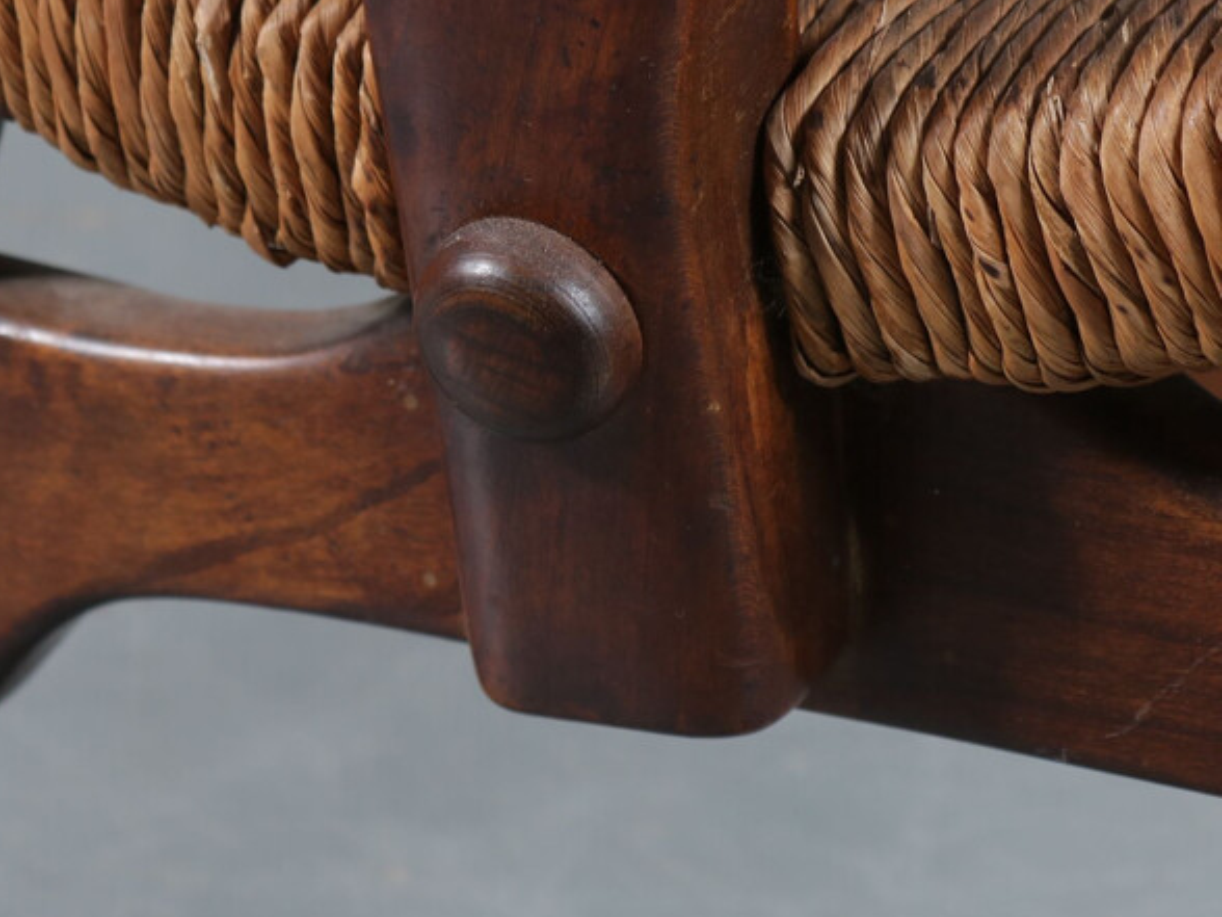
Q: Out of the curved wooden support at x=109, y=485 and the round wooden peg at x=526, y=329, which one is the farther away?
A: the curved wooden support
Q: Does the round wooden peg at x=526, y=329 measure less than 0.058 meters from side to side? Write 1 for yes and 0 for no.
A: 1
